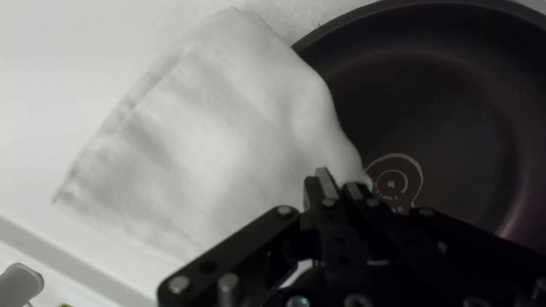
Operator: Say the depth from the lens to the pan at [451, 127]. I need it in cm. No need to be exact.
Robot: I'd estimate 27 cm.
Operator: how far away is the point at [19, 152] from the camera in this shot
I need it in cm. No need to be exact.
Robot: 31 cm or so.
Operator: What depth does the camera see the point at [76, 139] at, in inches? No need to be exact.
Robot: The point at [76, 139] sits about 12 in away.
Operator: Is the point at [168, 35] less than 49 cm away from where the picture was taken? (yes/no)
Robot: yes
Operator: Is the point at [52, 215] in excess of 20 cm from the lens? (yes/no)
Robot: yes
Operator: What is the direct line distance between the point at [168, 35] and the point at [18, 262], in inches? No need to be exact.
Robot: That's roughly 12 in.
